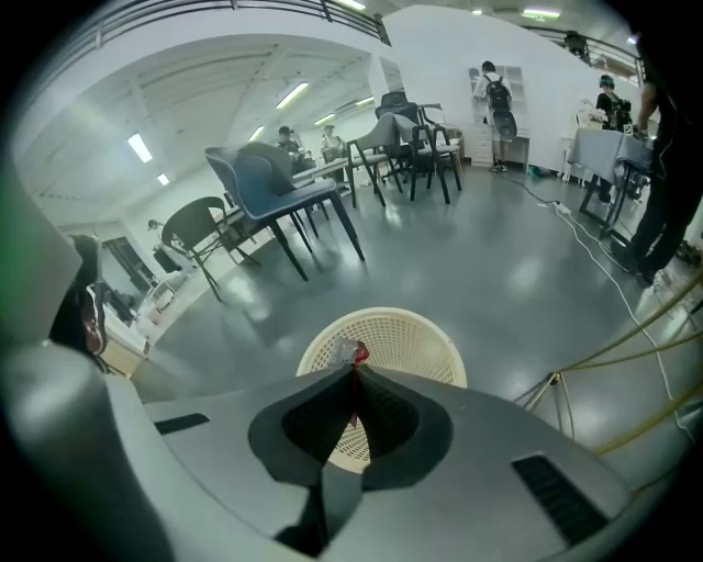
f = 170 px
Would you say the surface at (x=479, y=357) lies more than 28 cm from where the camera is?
Yes

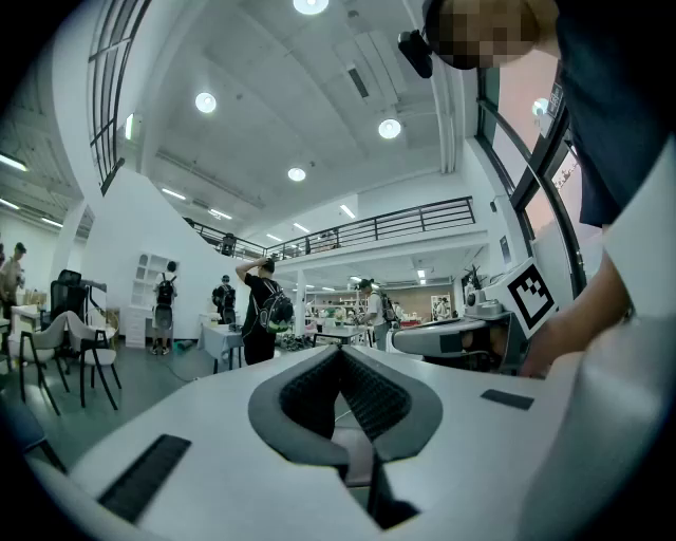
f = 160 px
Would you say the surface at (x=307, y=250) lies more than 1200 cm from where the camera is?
No

